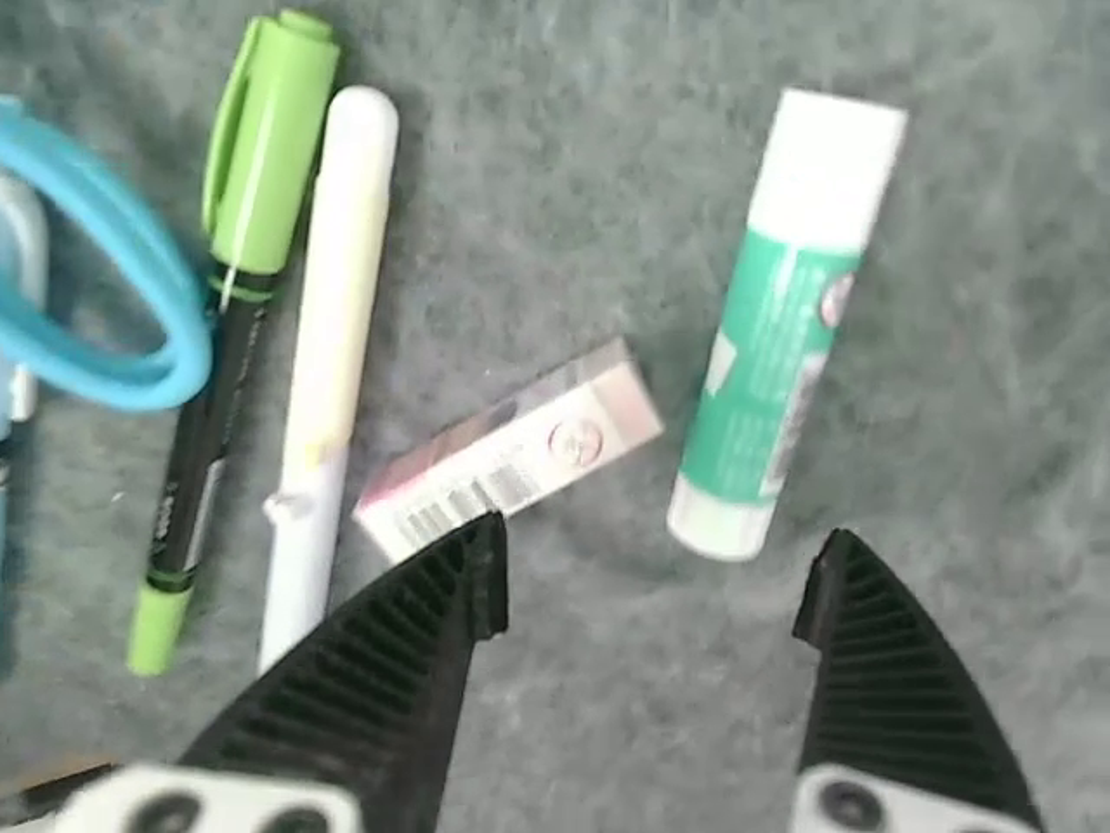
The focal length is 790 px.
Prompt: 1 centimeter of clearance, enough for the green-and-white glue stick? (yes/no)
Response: No.

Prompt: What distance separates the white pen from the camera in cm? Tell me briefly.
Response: Measured from the camera, the white pen is 14.9 centimeters away.

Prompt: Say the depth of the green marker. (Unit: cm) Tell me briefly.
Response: The distance between the lens and the green marker is 14.8 centimeters.

